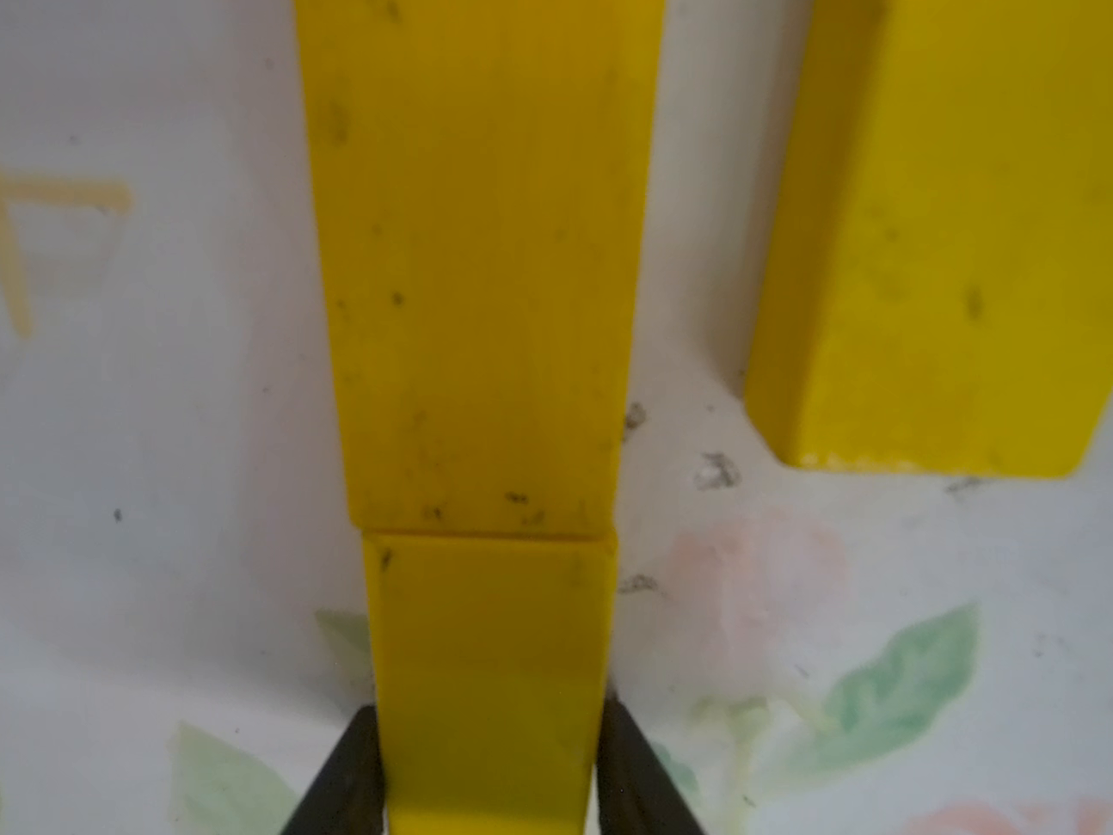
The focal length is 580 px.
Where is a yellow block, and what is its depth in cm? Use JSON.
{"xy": [488, 613], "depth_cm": 6.9}
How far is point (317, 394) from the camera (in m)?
0.075
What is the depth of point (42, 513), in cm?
8.6
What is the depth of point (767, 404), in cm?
6.3
